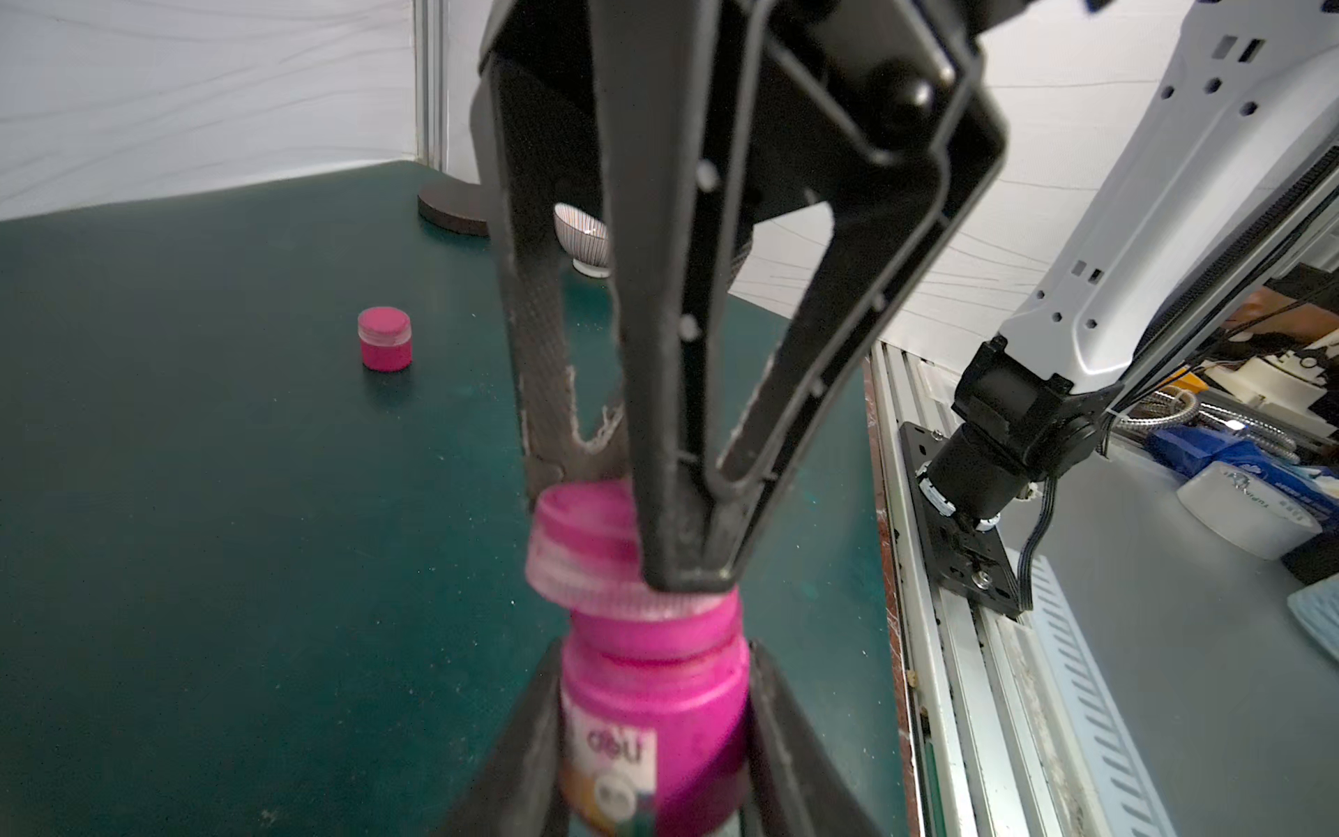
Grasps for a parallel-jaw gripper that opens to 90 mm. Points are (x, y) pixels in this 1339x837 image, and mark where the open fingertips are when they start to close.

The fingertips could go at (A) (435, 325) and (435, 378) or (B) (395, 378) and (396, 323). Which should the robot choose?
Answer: B

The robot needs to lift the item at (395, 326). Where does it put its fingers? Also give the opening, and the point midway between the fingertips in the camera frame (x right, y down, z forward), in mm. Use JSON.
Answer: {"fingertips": [[343, 349], [425, 349]], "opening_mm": 53, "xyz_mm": [-207, -39, 352]}

